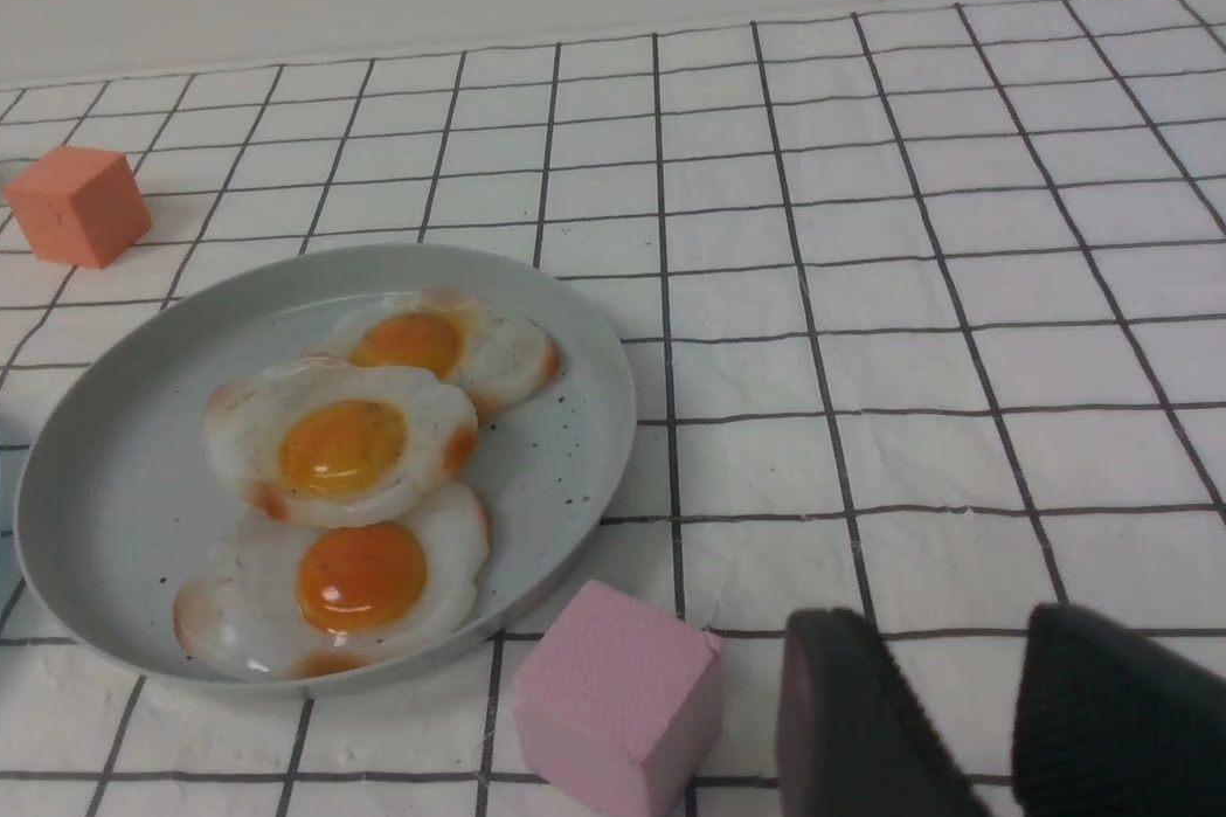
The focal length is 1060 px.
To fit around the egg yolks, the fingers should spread 0.040 m.
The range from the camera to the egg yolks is 0.318 m.
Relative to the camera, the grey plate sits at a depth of 0.338 m.
